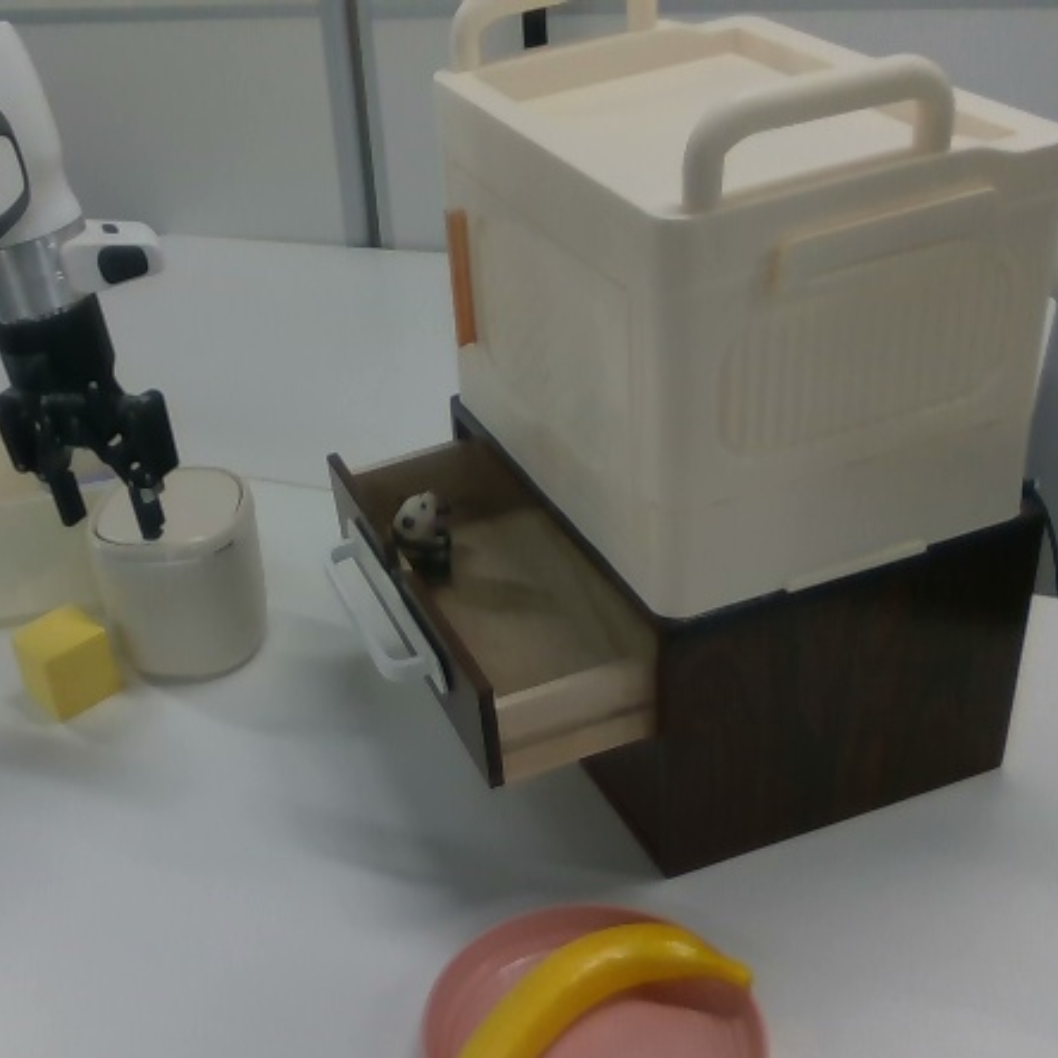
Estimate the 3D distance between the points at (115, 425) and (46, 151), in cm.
19.0
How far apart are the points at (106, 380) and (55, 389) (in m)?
0.035
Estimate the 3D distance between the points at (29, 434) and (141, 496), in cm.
10.5
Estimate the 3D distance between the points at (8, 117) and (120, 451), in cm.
23.2
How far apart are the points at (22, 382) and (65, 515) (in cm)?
12.8
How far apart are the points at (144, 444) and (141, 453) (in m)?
0.009
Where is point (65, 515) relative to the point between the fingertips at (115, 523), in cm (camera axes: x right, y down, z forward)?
-3.7, -0.5, 0.7
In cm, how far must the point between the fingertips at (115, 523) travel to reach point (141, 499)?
4.9
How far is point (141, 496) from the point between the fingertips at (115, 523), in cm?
5.1
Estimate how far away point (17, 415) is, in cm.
102.7
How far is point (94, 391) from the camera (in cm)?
96.9
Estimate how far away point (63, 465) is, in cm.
104.9
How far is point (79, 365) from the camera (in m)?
0.953
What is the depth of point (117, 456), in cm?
98.8
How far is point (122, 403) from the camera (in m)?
0.969
